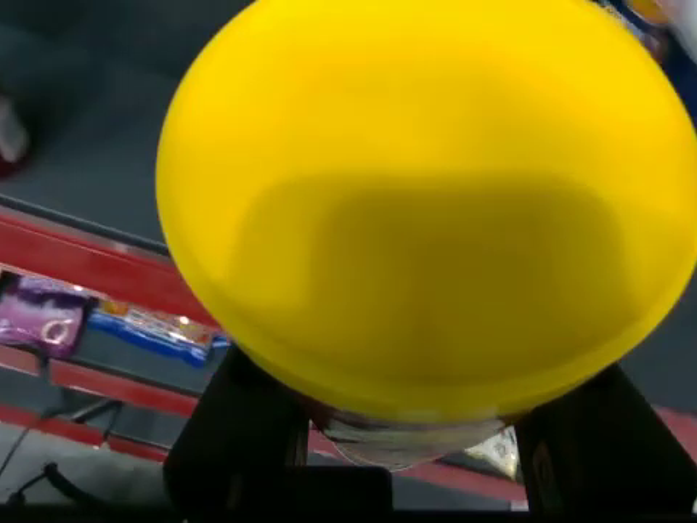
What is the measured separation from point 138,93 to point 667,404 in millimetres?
441

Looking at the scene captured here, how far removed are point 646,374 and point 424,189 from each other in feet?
1.11

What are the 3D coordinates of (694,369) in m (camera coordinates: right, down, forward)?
(0.251, 0.079, 0.337)

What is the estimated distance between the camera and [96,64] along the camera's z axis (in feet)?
1.23

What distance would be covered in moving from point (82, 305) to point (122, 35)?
423 mm

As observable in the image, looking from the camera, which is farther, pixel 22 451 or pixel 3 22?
pixel 22 451

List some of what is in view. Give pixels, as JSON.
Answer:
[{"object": "yellow-lidded can", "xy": [431, 204]}]

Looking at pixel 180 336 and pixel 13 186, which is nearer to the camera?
pixel 13 186

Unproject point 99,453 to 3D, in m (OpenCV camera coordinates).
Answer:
(-0.531, 0.413, 1.041)

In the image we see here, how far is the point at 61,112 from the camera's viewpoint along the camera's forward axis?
1.134 feet

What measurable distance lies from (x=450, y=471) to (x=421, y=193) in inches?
28.57

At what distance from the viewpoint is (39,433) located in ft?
3.41

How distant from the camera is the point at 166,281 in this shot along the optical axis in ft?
1.01

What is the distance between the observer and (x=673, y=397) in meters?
0.32

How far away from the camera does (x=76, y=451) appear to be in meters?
1.04

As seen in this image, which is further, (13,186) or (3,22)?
(3,22)

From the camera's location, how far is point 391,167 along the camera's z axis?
0.218ft

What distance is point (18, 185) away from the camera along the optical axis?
1.014 ft
